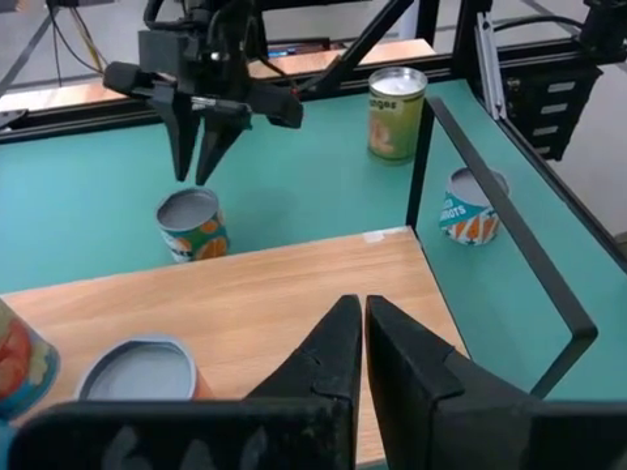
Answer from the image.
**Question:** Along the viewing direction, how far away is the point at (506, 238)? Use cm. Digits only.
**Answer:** 44.4

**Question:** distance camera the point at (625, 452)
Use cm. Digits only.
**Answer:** 3.5

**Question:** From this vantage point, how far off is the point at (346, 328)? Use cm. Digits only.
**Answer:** 8.3

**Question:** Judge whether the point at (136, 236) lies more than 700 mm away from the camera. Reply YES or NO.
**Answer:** NO

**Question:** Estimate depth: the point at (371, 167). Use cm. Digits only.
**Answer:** 53.6

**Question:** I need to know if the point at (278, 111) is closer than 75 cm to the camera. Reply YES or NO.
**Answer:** YES

